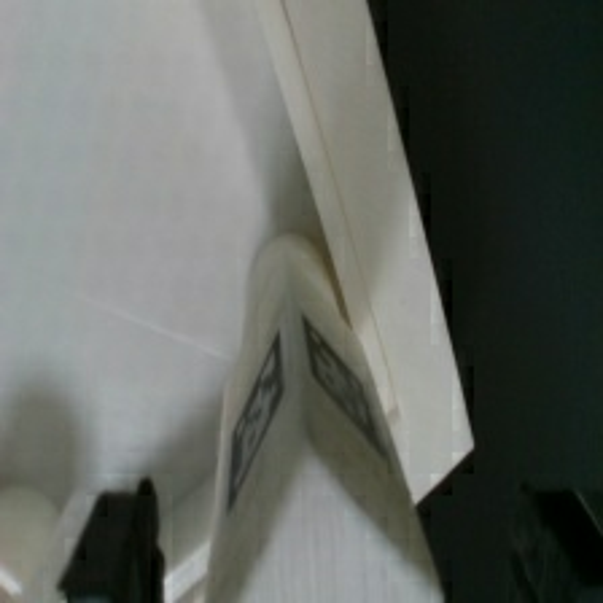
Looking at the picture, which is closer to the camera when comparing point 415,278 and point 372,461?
point 372,461

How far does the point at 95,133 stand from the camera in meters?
0.142

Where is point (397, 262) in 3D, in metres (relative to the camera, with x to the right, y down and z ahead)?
(0.028, -0.006, 0.131)

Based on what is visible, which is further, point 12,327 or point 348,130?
point 12,327

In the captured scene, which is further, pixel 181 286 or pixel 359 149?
pixel 181 286

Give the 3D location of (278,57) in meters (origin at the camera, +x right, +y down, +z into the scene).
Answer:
(-0.008, -0.037, 0.119)

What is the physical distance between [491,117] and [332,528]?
4.80 inches

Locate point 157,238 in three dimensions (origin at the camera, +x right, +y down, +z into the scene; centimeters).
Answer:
(-5.2, -1.2, 15.0)

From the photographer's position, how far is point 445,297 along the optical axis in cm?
16.6

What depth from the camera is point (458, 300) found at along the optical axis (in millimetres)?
167

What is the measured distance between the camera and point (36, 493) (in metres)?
0.159

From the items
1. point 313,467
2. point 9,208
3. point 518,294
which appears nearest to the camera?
point 313,467

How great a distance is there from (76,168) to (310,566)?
117mm

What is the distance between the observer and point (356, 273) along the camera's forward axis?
0.131 meters

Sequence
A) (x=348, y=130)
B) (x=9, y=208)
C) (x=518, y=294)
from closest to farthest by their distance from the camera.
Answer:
(x=348, y=130), (x=9, y=208), (x=518, y=294)

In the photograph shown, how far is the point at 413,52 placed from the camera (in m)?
0.149

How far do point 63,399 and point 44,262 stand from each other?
29mm

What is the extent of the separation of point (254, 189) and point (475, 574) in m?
0.137

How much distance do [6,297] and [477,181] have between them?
0.560 feet

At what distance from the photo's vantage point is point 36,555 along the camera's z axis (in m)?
0.147

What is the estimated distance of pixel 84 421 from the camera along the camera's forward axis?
15.8 cm

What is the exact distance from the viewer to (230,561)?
0.077 m

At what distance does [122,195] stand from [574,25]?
0.164 m
